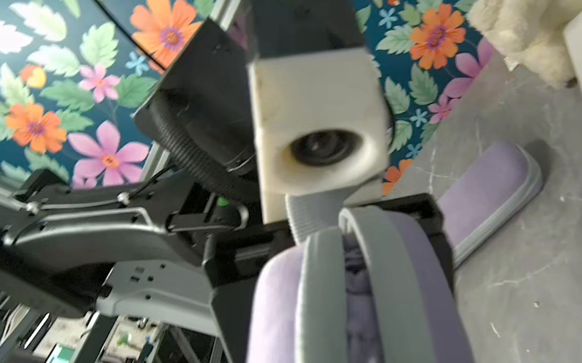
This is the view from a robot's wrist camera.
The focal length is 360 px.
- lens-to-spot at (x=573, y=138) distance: 331 mm
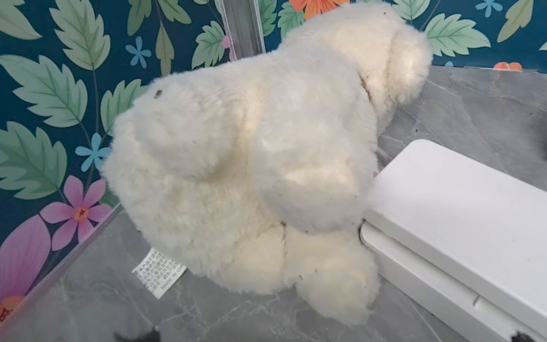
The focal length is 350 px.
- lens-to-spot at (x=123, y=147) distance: 180 mm
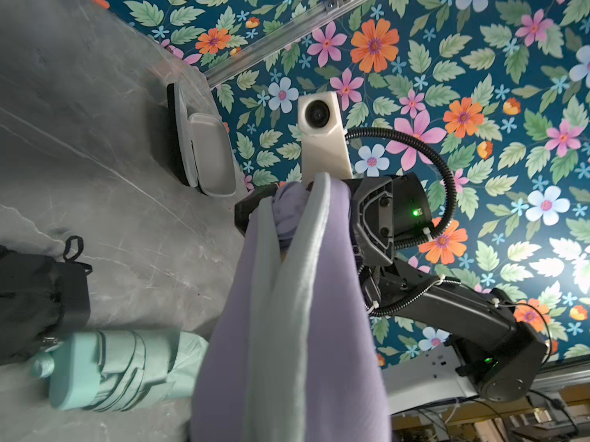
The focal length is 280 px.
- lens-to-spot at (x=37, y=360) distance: 213 mm
